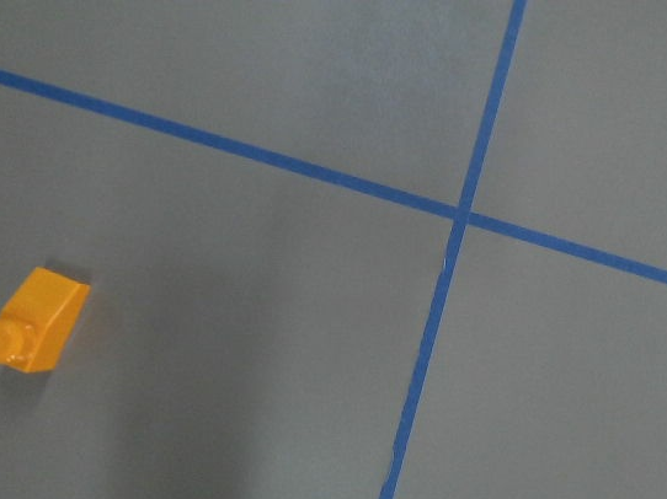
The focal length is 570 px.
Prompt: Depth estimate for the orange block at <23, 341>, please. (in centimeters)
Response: 35.2

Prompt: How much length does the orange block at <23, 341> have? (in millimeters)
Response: 65

